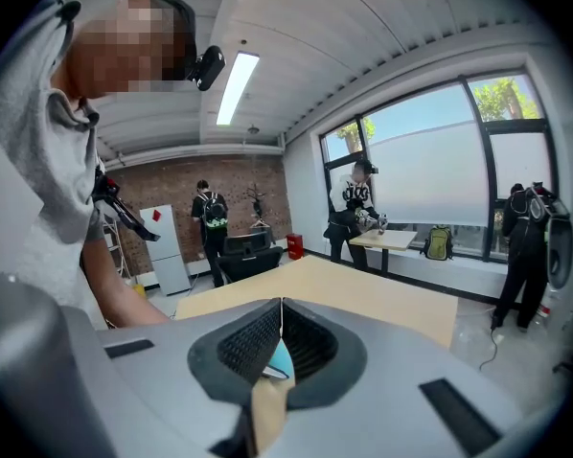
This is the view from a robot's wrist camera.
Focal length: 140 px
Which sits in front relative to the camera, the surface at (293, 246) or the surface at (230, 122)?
the surface at (230, 122)

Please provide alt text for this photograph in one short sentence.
A wide-angle view past a gripper shows several people wearing equipment in a room with tables and large windows.

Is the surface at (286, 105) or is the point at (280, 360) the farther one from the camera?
the surface at (286, 105)

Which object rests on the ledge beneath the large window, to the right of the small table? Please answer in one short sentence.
A green and black backpack rests on the ledge beneath the window.

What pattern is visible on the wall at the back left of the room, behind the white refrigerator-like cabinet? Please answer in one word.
Brick

